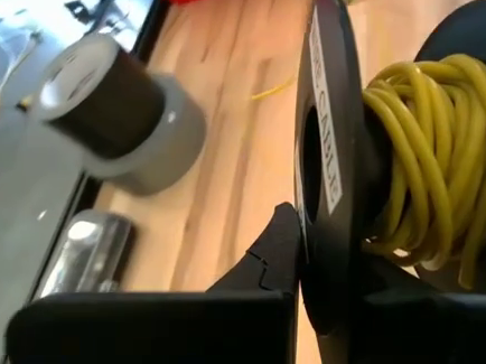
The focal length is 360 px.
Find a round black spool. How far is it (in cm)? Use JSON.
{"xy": [110, 122], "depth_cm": 33.5}
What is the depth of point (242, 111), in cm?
40.1
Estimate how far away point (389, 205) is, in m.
0.09
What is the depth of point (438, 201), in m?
0.08
